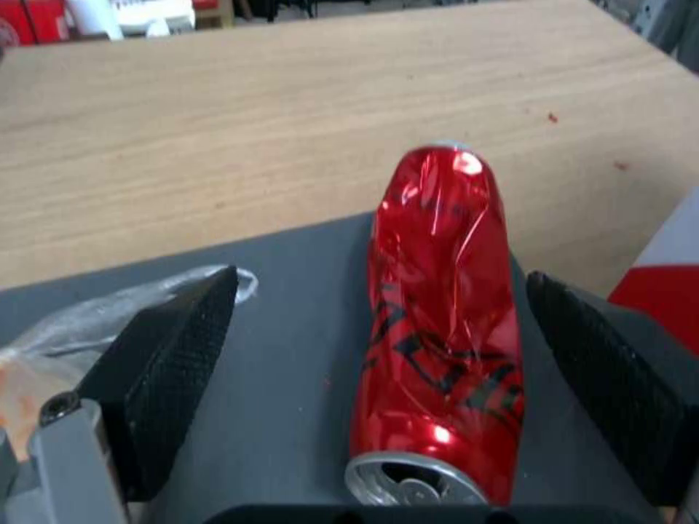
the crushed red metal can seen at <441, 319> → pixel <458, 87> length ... 9 inches
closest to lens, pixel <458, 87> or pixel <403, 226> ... pixel <403, 226>
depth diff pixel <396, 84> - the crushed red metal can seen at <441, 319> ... 7 inches
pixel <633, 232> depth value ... 9 inches
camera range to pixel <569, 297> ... 4 inches
